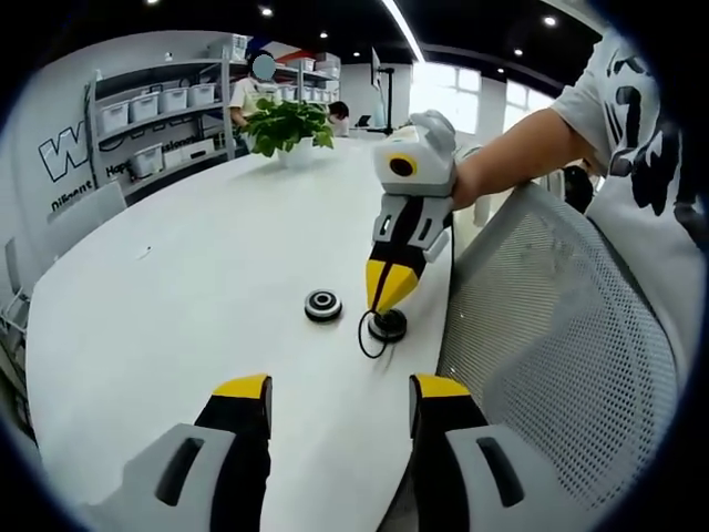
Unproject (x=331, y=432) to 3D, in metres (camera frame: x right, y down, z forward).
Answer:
(-0.017, 0.139, 0.168)

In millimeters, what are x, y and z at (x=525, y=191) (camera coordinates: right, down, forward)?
(248, -114, 252)

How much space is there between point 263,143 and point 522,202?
84.5 centimetres

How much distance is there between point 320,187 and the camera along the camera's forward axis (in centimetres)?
65.1

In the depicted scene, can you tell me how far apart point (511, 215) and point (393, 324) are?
233mm

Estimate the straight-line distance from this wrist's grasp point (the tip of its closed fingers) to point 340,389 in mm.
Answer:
103

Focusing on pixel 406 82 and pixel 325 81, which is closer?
pixel 325 81

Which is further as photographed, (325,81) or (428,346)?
(325,81)

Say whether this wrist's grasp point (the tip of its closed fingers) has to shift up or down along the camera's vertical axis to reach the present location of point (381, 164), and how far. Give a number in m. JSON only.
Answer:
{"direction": "up", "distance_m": 0.160}

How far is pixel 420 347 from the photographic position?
242 mm

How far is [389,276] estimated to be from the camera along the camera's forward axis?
0.21 metres

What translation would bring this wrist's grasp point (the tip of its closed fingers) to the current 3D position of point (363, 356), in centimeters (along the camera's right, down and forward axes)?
(1.0, 3.0, 11.8)

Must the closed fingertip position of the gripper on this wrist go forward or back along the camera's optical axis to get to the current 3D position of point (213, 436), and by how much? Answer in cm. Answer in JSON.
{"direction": "back", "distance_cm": 6.4}

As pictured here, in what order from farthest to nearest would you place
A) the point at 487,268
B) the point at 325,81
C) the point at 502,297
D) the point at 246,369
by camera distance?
the point at 325,81 > the point at 487,268 > the point at 502,297 > the point at 246,369

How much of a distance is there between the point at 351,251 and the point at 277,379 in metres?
0.24

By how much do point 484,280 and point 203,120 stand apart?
315.7cm

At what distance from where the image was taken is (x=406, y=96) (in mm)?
4082

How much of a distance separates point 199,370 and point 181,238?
36.5 centimetres

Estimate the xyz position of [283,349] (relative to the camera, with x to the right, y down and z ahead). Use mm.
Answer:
(-73, 84, 236)

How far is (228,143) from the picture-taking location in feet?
6.79

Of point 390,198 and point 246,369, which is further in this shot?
point 390,198

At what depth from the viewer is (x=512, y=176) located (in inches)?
9.90

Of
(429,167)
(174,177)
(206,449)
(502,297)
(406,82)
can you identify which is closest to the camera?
(206,449)

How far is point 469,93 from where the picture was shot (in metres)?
3.53

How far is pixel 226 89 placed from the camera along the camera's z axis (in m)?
1.62

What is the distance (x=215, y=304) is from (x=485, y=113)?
575.5cm

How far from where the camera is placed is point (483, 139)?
4.00 m
